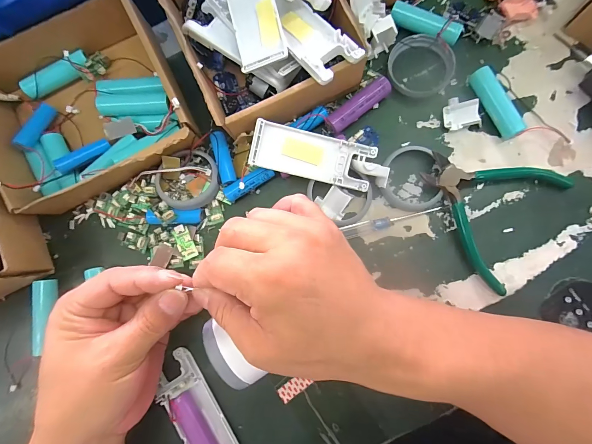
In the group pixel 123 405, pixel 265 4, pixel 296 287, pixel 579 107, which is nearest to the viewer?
pixel 296 287

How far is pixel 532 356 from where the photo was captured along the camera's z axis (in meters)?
0.20

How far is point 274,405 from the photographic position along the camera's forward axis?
267 mm

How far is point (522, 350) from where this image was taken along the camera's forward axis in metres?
0.20

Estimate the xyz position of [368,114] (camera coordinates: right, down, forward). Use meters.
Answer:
(0.069, -0.102, 0.294)

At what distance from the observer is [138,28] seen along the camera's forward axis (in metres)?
0.26

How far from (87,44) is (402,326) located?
36.6 centimetres

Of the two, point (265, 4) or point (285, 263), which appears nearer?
point (285, 263)

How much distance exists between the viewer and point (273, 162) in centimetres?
27.1

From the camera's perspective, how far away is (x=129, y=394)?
20.5cm

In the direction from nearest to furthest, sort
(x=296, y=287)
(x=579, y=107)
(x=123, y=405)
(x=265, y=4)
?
(x=296, y=287) → (x=123, y=405) → (x=265, y=4) → (x=579, y=107)

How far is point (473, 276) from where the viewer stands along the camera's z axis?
0.27 metres

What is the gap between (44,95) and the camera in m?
0.30

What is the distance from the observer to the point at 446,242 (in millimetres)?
274

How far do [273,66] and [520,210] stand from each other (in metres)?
0.24

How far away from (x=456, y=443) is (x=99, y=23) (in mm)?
576

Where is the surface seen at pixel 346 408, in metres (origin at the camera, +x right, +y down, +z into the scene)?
(0.042, 0.157, 0.262)

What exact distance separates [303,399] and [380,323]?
0.429ft

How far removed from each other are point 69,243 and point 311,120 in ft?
0.86

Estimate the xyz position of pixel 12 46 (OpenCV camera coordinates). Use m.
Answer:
(-0.244, -0.151, 0.268)

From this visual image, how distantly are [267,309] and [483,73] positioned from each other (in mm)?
275

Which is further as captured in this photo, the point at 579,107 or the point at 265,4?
the point at 579,107

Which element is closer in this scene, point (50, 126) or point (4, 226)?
point (4, 226)
